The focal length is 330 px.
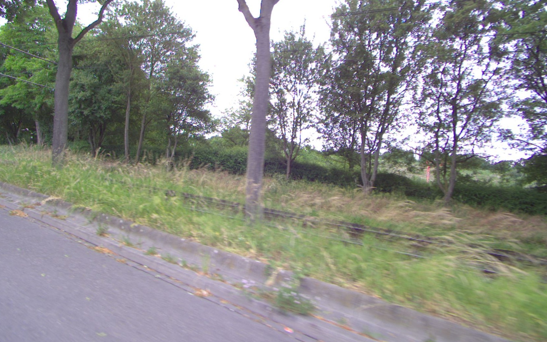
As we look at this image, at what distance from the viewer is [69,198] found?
727 centimetres

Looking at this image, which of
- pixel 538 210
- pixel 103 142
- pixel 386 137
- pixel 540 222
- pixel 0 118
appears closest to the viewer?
pixel 540 222

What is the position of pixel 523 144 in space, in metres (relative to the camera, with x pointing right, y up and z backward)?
(13.77, 1.38, -18.62)

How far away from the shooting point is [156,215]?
5611mm

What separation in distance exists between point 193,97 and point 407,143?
1439 cm

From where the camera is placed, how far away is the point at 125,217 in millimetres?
6187

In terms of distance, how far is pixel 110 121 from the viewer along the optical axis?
27.2 metres

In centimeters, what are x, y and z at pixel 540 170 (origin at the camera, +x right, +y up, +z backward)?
(1302, 0, -1652)

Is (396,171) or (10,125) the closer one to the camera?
(396,171)

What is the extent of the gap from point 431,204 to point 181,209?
15479mm

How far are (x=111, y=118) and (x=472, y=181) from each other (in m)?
28.1

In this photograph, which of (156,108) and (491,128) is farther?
(156,108)

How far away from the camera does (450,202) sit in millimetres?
17054

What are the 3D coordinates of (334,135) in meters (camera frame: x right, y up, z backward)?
(3.70, 2.10, -20.26)

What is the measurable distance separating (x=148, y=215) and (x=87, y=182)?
267 centimetres

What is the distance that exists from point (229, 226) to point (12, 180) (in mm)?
7685

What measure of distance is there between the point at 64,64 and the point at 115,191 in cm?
589

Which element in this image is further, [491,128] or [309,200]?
[491,128]

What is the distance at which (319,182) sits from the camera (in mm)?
21930

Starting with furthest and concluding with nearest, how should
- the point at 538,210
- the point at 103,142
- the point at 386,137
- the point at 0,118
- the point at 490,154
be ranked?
the point at 0,118
the point at 103,142
the point at 386,137
the point at 490,154
the point at 538,210

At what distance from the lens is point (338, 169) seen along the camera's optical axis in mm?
22013

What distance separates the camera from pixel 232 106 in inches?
1240

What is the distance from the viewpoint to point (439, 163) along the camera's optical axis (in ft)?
57.7
